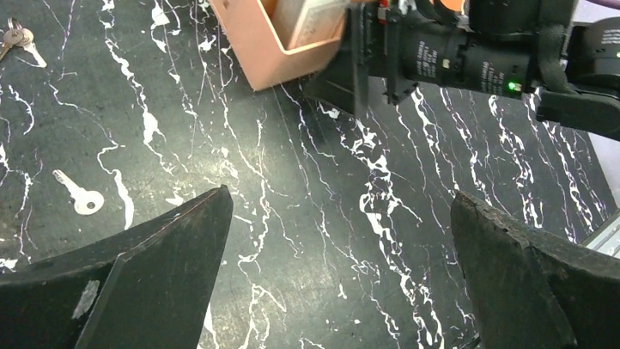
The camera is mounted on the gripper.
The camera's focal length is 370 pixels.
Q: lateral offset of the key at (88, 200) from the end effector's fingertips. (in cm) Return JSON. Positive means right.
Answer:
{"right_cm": -20.0}
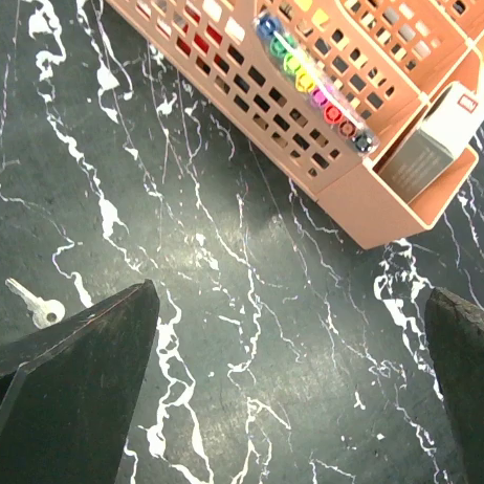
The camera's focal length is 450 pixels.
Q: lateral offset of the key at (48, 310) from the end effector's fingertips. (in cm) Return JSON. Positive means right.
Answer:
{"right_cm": -16.4}
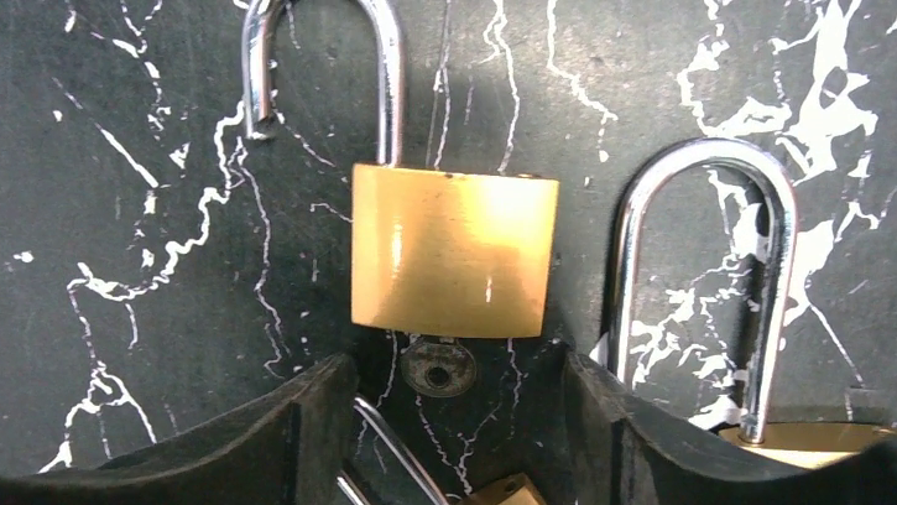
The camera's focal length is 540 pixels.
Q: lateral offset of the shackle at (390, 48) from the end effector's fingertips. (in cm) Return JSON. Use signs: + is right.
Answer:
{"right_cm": -1.4}
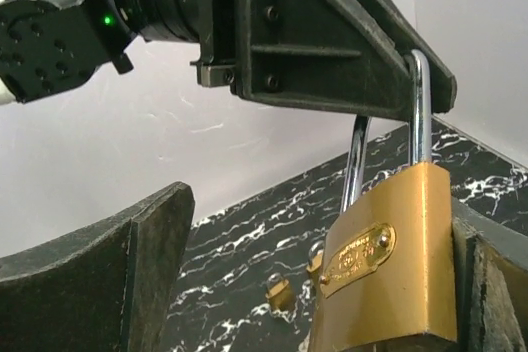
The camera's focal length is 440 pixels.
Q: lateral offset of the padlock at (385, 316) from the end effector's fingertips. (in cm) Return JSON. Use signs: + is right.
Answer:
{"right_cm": 2.2}
